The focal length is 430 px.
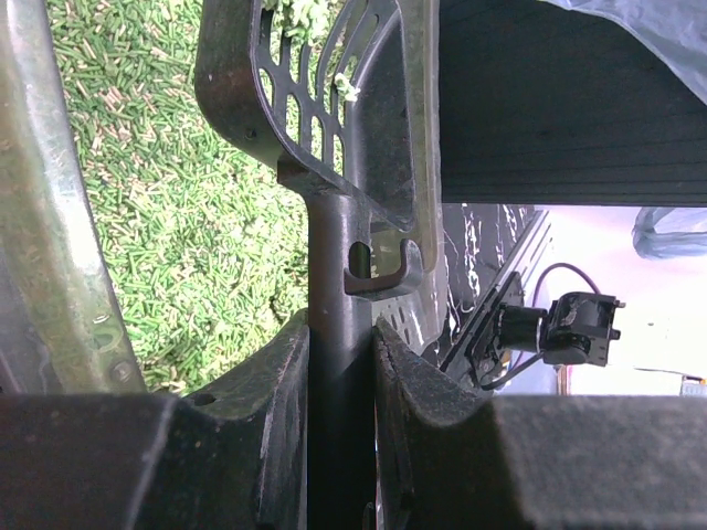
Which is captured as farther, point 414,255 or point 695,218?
point 695,218

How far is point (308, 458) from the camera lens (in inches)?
4.50

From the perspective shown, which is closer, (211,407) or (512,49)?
(211,407)

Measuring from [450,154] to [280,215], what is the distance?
14.5 centimetres

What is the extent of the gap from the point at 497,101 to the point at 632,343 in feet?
1.215

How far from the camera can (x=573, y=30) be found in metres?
0.237

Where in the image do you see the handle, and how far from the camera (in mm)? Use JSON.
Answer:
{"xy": [340, 366], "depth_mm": 116}

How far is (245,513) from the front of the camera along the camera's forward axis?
65mm

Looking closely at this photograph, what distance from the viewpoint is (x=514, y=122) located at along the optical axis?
11.34 inches

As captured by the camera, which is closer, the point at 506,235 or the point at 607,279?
the point at 506,235

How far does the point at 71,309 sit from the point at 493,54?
272mm

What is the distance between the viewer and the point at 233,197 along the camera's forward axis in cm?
25.4

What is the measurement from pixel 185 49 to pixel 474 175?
22.2 centimetres

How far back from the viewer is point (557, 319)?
0.543 meters

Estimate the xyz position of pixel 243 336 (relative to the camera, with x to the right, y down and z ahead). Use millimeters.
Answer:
(-58, 39, 245)

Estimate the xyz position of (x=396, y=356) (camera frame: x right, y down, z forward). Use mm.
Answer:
(12, 21, 102)

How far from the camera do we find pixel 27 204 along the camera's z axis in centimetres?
11.4

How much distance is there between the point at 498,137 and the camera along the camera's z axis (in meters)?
0.302
